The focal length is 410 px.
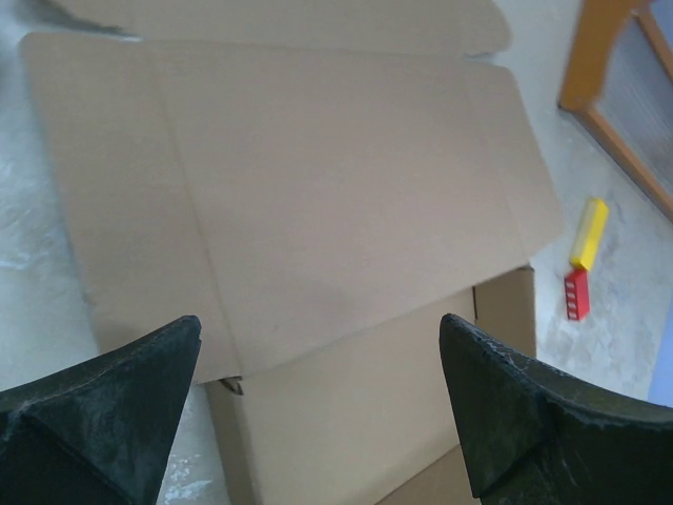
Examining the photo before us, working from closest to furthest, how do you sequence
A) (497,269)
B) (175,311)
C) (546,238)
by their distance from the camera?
(175,311), (497,269), (546,238)

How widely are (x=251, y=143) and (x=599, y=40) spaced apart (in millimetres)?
410

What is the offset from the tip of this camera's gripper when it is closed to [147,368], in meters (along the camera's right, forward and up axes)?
(-0.043, -0.042, -0.005)

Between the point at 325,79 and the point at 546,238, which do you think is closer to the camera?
the point at 325,79

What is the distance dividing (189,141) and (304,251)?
0.09 metres

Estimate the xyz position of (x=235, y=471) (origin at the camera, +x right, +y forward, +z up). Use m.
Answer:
(-0.065, 0.247, -0.131)

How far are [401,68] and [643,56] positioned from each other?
441 mm

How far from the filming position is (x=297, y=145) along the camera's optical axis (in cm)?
25.0

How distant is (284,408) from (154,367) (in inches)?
7.53

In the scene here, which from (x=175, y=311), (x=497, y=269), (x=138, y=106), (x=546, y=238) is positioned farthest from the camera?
(x=546, y=238)

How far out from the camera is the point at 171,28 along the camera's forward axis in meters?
0.22

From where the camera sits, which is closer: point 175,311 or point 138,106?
point 175,311

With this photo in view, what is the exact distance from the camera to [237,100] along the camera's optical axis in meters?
0.24

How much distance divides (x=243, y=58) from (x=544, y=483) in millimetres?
251

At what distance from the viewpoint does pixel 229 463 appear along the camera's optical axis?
9.85 inches

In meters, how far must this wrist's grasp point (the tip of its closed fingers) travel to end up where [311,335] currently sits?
0.08

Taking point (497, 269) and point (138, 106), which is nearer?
point (138, 106)

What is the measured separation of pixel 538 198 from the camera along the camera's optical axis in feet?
1.15

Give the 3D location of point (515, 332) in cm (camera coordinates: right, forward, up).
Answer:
(15.5, 36.2, -6.8)

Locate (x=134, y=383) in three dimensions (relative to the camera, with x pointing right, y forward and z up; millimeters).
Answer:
(-51, 99, -31)

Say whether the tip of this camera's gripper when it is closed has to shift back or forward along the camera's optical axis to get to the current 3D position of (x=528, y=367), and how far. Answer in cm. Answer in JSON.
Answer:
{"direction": "back", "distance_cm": 5.4}

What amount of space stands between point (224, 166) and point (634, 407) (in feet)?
0.67

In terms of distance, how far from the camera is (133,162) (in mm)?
196

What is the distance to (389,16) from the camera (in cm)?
30.3

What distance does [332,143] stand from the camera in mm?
265

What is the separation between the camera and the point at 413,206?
28.4 centimetres

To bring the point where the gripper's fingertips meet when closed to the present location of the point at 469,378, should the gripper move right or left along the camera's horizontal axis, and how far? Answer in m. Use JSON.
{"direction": "right", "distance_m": 0.045}
